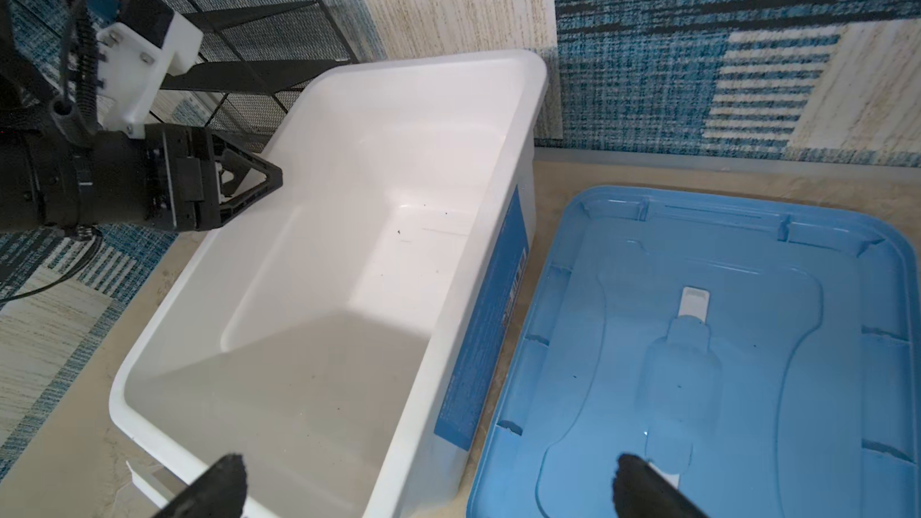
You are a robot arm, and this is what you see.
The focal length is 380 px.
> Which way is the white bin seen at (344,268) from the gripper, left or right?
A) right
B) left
B
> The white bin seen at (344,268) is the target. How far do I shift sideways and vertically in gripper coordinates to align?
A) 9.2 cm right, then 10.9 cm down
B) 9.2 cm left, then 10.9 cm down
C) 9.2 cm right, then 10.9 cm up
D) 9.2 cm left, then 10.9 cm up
B
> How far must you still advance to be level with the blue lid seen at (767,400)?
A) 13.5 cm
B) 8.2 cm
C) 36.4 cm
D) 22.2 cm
A
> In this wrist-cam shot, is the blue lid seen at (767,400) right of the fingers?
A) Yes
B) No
A
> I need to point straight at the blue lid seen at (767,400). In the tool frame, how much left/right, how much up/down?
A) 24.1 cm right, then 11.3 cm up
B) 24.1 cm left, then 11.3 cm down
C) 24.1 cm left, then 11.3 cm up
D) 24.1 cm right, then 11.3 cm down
D
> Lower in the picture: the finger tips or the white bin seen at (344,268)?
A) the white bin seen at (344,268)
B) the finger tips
B
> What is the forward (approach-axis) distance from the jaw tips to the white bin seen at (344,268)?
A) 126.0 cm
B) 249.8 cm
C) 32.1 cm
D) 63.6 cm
C
